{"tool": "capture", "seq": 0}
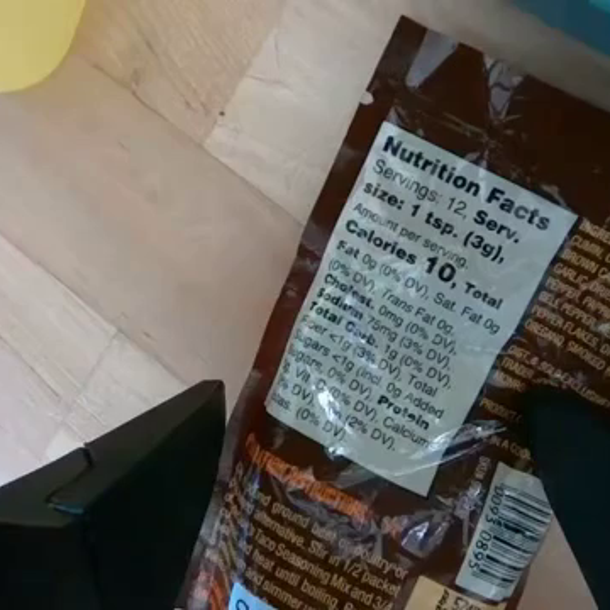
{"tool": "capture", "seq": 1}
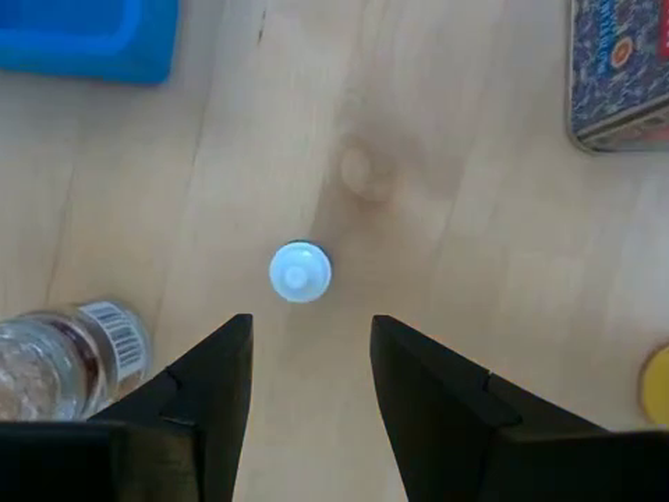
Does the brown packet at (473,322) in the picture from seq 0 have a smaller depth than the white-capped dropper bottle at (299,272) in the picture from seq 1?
Yep
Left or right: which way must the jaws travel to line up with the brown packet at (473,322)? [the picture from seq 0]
right
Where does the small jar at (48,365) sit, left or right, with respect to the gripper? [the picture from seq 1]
left
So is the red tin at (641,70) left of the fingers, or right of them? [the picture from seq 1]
right
